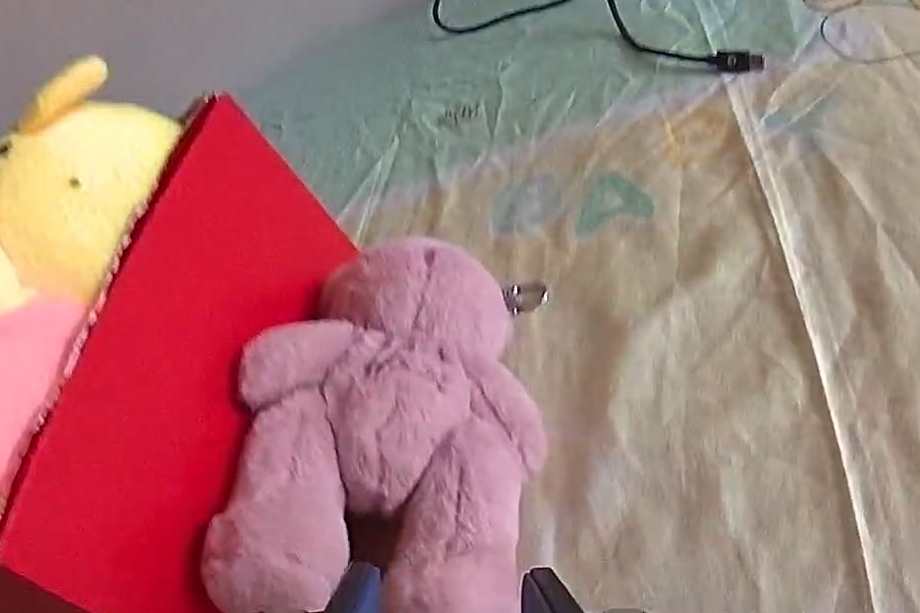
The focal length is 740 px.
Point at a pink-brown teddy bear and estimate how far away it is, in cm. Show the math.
Position in the image: (388, 406)
Opposite edges: (254, 417), (532, 473)
Size in the image = √((532 − 254)² + (473 − 417)²) = 284 px
Actual size ≈ 8.7 cm
Distance = focal length × actual size ÷ size in the image = 740 × 8.7 ÷ 284 = 22.7 cm
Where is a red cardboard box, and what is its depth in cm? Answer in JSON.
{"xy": [122, 477], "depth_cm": 18.3}
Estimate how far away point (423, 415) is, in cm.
22.1
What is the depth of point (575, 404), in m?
0.252
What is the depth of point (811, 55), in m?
0.288
